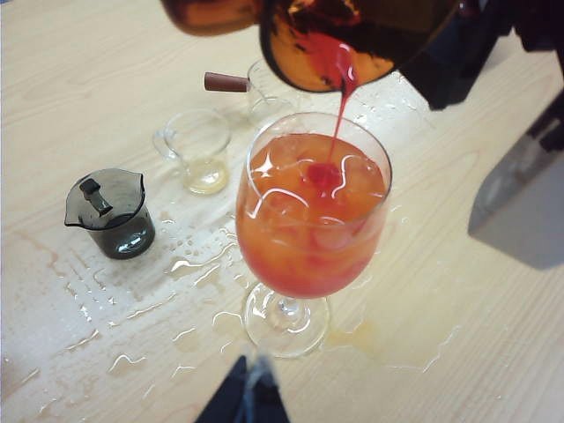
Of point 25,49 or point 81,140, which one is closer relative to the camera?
point 81,140

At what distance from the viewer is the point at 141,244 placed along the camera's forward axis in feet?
1.170

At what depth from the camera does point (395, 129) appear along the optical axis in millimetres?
472

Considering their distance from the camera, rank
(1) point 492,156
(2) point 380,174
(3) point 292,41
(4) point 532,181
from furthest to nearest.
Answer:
(1) point 492,156, (2) point 380,174, (3) point 292,41, (4) point 532,181

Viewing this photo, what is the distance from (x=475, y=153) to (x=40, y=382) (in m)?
0.472

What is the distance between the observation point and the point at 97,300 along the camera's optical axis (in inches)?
13.21

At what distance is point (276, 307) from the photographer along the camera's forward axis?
344mm

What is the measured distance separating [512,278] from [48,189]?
45.3 cm

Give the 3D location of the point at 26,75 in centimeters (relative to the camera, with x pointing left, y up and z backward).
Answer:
(31.1, 16.3, -47.5)

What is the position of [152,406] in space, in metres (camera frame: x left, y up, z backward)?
(0.101, -0.143, -0.297)

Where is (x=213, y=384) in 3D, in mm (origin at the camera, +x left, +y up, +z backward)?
(58, -132, -308)

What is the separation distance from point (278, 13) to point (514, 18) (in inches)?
3.80

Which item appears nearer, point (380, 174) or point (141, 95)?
point (380, 174)

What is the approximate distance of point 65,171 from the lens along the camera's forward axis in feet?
1.325

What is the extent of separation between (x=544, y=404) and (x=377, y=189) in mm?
266

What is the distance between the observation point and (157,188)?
0.402m

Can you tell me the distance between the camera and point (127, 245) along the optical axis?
0.346 meters

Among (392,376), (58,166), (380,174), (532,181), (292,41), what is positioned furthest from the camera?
(58,166)

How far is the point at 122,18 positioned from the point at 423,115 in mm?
422

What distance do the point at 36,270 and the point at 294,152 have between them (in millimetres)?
275

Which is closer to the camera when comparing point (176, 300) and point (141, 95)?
point (176, 300)

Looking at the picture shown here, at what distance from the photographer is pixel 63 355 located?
310mm

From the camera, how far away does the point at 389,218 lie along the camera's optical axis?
403 mm
